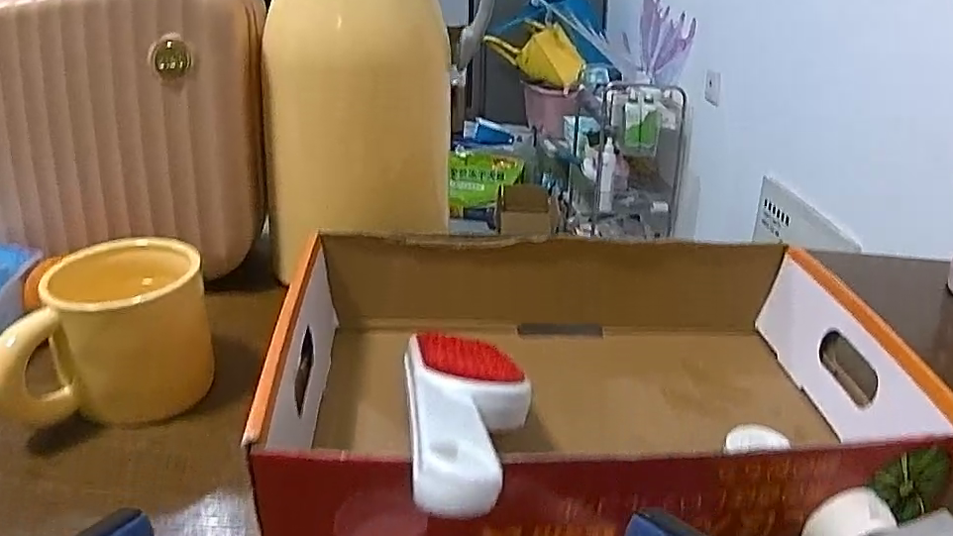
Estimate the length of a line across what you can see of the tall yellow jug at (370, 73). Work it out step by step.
Physical size ~ 13.0 cm
Opposite edges: (264, 66), (449, 79)
Size in pixels = sqrt((449 - 264)**2 + (79 - 66)**2) = 185 px
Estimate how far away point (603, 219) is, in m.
2.121
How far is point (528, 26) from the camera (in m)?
2.580
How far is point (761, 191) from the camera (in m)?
1.453
